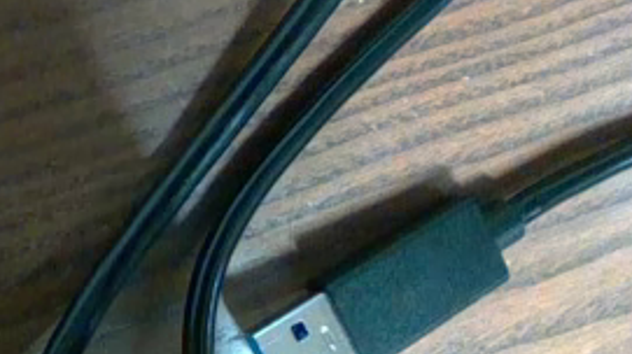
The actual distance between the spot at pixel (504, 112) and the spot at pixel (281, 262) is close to 4.2 cm.
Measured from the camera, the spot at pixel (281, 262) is 11.1 cm away.
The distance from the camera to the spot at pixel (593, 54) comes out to 13.0 cm.
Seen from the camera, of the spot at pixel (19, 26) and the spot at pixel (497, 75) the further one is the spot at pixel (497, 75).
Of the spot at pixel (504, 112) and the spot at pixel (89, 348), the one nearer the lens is the spot at pixel (89, 348).
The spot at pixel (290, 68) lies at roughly 10.5 cm from the camera.
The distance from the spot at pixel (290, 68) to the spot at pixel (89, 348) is 4.7 cm.
